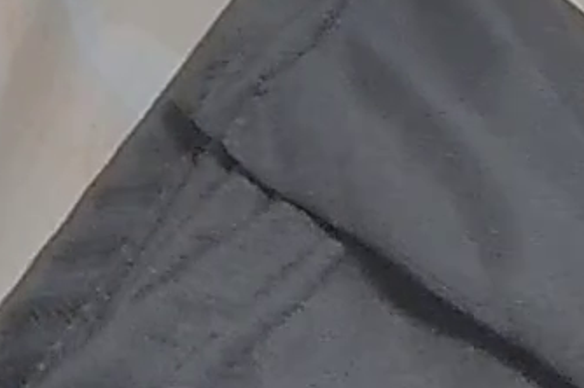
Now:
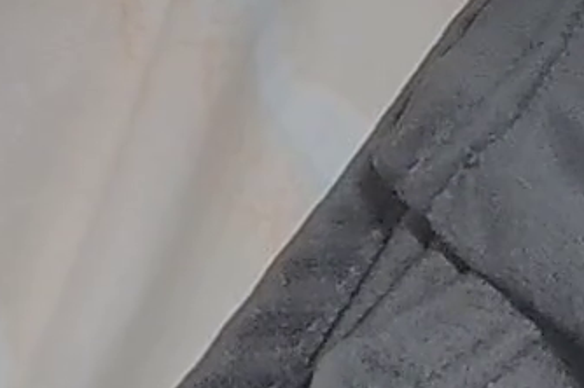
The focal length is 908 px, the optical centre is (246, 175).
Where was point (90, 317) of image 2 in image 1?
out of view
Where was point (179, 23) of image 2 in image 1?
out of view
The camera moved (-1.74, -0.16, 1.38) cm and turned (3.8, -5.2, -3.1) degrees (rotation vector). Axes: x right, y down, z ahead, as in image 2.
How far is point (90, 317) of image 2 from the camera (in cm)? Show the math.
Match in image 1: out of view, so can't triangulate
Estimated depth ≈ 11.4 cm
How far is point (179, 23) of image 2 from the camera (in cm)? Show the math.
Match in image 1: out of view, so can't triangulate
Estimated depth ≈ 14.3 cm
